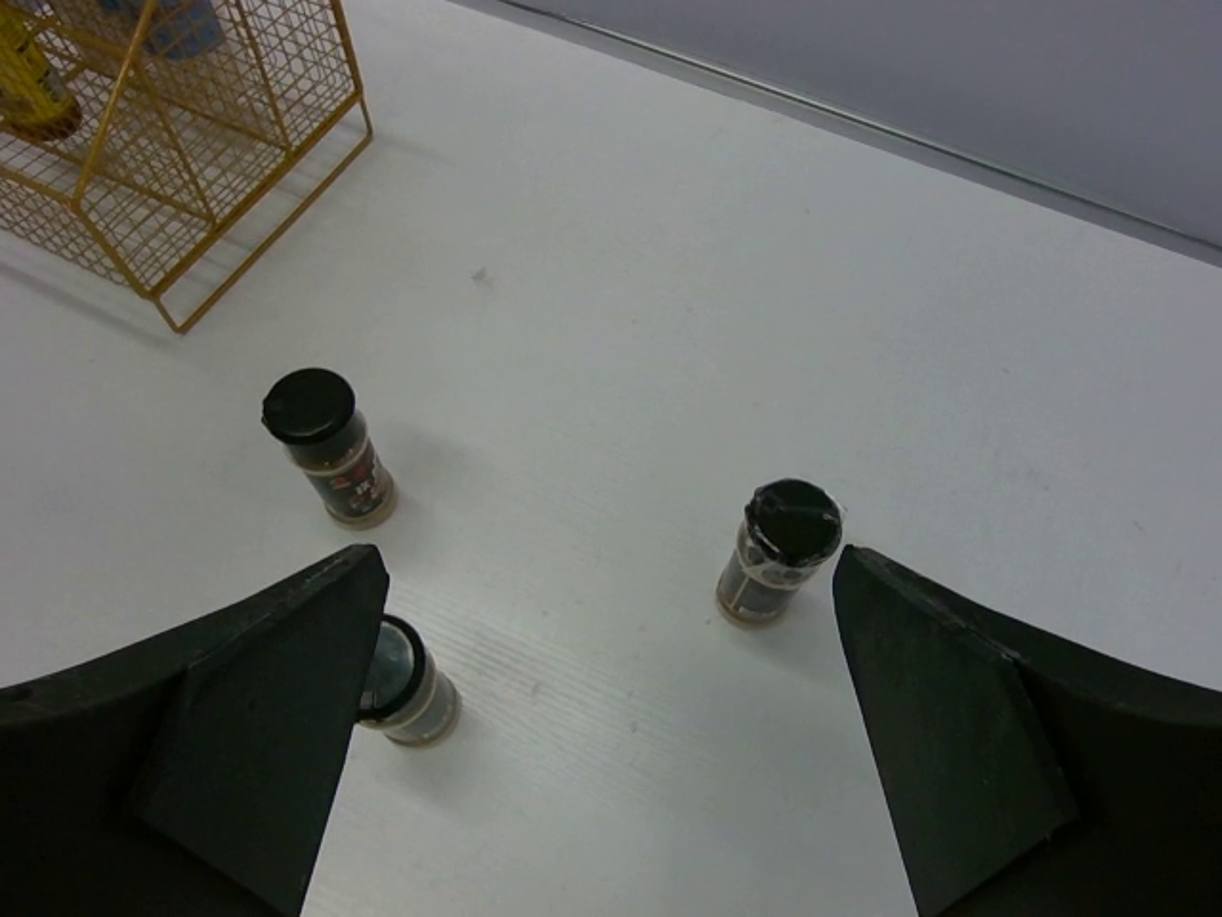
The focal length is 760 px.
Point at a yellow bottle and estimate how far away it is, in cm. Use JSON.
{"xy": [41, 109], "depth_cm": 48.6}
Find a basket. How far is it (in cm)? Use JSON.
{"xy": [180, 104], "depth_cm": 55.5}
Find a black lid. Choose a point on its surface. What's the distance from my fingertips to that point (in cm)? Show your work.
Where the fingertips would meet: at (604, 561), depth ≈ 14.9 cm
Black lid: at (312, 402), depth ≈ 33.9 cm
Forward = object depth - fingertip depth = 33.9 - 14.9 = 19.0 cm
Right of the fingertips ≈ -13.2 cm
Down from the fingertips ≈ -4.5 cm
Total distance = √(forward² + right² + down²) = √(19.0² + (-13.2)² + (-4.5)²) = 23.6 cm
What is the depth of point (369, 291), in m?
0.50
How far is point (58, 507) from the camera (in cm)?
42.1
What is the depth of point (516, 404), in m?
0.46
